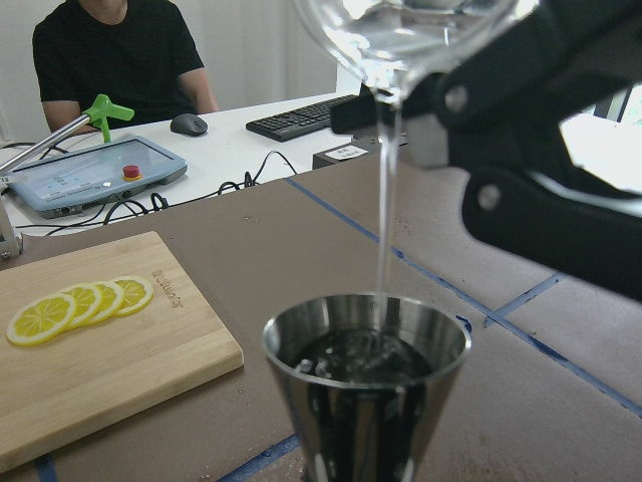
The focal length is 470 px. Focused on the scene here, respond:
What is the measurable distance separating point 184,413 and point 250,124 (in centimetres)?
98.6

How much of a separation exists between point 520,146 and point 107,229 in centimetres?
58.2

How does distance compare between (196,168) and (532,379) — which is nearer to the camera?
(532,379)

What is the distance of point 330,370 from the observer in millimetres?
127

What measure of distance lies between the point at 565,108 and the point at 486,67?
0.02m

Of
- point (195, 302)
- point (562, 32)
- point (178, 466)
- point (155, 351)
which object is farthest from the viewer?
point (195, 302)

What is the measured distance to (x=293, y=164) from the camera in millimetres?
1054

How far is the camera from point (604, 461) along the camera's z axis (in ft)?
1.11

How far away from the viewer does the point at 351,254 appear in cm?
56.1

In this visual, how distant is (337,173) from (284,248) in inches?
9.55

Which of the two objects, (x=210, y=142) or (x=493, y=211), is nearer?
(x=493, y=211)

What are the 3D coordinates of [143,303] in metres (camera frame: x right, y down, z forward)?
(-0.167, 0.057, 0.439)

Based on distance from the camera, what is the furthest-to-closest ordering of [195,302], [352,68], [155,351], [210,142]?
1. [210,142]
2. [195,302]
3. [155,351]
4. [352,68]

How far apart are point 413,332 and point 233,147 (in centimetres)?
105.9

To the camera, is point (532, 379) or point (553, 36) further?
point (532, 379)

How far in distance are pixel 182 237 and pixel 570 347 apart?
17.52 inches

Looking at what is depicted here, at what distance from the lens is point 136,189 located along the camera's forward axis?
886 mm

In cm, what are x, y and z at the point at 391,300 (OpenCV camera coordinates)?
(2.0, 1.6, 13.3)

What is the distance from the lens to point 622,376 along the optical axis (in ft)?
1.34

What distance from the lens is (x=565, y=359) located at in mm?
423

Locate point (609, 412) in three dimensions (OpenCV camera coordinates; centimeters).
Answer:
(23.2, 13.6, 37.4)

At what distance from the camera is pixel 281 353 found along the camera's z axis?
0.12 metres

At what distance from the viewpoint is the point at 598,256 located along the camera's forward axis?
0.08 m
